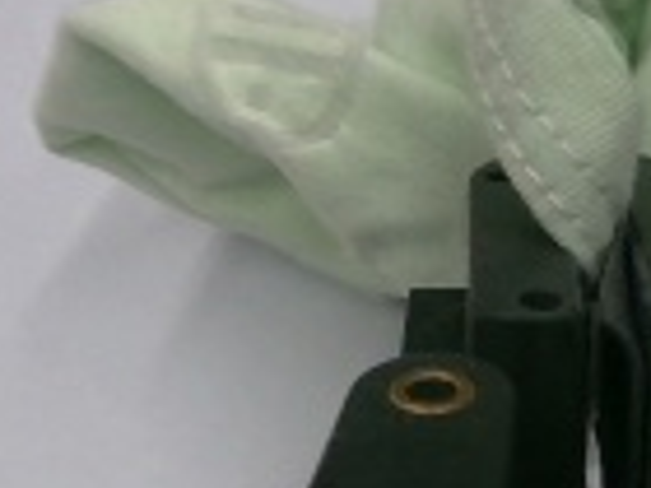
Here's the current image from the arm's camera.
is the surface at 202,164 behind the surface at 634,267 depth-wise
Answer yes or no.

Yes

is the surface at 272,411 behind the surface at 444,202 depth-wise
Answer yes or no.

Yes

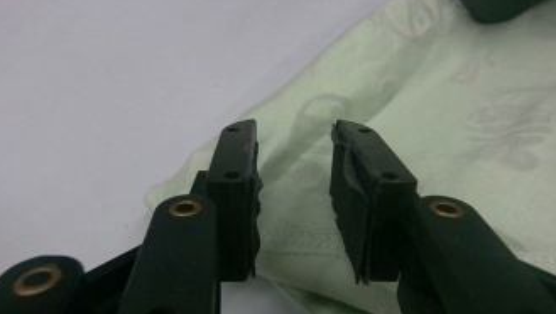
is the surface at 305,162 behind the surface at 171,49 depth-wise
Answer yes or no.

No

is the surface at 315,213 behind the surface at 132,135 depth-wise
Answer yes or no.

No

